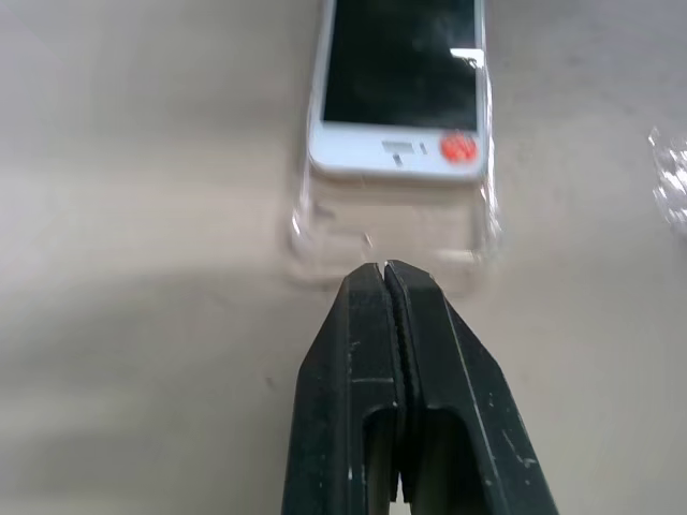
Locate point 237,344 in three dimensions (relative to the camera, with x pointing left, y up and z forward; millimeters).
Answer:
(27, -22, 106)

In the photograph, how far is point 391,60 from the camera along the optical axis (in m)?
0.142

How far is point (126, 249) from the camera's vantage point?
0.392ft

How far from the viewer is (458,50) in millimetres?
145

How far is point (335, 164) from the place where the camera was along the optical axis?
12.9 centimetres

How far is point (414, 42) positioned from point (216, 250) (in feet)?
0.320

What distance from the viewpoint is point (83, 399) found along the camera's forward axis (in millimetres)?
103

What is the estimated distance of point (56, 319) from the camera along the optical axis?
0.111 metres

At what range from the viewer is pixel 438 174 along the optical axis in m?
0.128

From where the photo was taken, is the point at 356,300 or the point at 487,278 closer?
the point at 356,300

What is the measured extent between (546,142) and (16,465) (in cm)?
16.8

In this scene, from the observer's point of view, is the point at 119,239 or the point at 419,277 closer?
the point at 419,277

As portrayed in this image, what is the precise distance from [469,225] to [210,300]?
7.5cm

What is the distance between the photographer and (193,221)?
12.3 centimetres

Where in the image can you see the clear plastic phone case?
(386, 230)

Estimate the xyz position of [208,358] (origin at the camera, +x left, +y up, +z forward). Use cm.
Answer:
(3.3, -2.5, 10.5)

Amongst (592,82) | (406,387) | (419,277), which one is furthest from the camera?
(592,82)

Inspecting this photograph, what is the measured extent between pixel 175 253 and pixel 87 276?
0.025 metres
